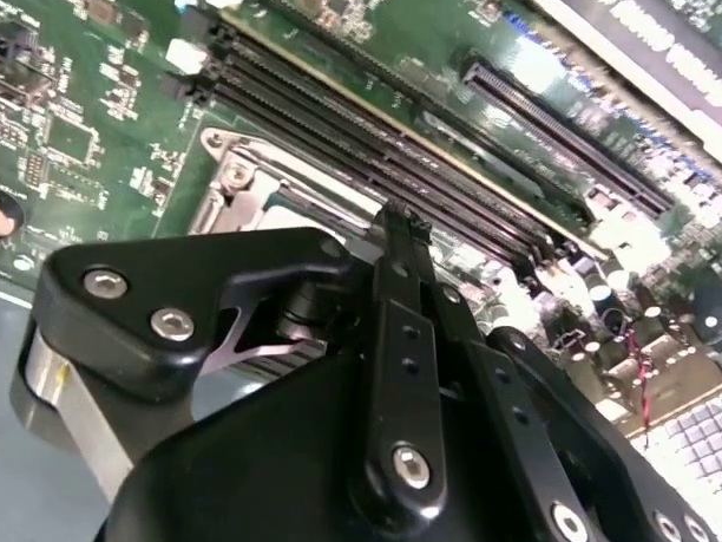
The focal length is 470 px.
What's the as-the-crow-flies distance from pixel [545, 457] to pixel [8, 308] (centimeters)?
23.1 centimeters
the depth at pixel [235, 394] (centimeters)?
24.0 centimeters
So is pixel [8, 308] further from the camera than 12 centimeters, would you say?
yep
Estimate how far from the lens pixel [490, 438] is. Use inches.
3.0 inches
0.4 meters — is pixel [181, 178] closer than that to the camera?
yep
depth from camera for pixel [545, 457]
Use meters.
0.074 meters
